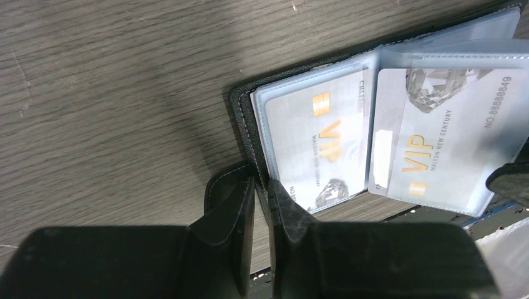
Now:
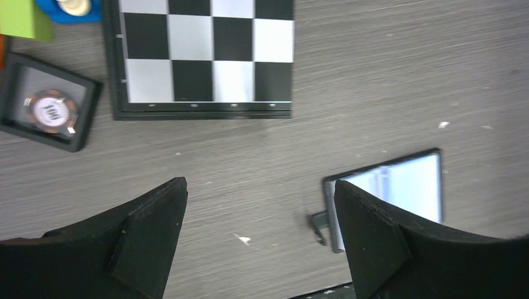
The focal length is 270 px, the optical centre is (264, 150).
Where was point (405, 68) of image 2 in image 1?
out of view
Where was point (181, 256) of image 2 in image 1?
out of view
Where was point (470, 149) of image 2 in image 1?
out of view
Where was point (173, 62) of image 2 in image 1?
out of view
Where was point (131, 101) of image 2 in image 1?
out of view
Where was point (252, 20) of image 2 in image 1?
out of view
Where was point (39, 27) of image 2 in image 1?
out of view
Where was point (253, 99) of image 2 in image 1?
out of view
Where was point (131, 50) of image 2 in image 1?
out of view
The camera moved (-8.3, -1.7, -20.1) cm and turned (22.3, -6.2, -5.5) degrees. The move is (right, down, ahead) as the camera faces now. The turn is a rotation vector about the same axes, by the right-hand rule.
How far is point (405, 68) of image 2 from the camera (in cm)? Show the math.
Same point in image 1: out of view, so can't triangulate
Depth by eye ≈ 30.5 cm
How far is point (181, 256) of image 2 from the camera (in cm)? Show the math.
Same point in image 1: out of view, so can't triangulate
Depth by eye ≈ 31.2 cm
